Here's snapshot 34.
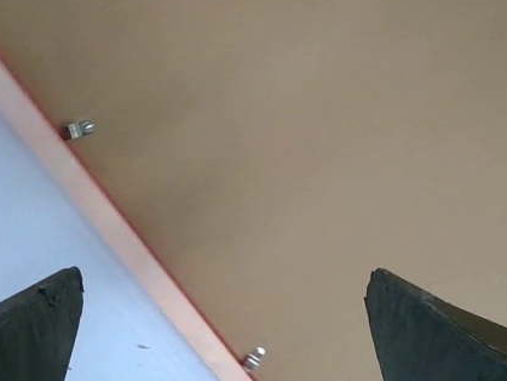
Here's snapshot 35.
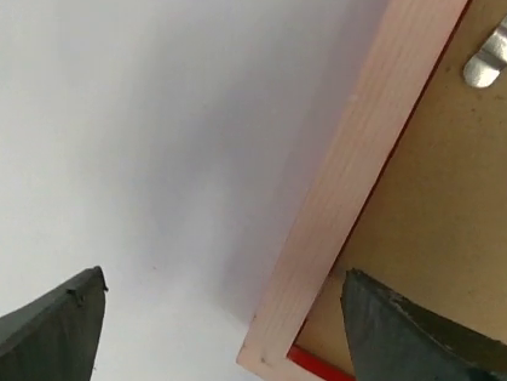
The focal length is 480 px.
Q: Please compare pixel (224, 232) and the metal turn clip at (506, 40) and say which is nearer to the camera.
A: The metal turn clip at (506, 40) is nearer.
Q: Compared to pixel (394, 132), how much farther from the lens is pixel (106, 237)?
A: My estimate is 2.6 in.
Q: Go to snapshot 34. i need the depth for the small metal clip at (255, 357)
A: About 12.1 in from the camera.
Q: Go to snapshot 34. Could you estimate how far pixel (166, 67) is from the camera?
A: Depth: 10.1 in.
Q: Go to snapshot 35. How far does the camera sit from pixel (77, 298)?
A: 4.6 in from the camera.
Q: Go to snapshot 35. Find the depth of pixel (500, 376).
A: I'd say 2.6 in.
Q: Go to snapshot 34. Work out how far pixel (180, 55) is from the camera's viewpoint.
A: Its depth is about 10.1 in.
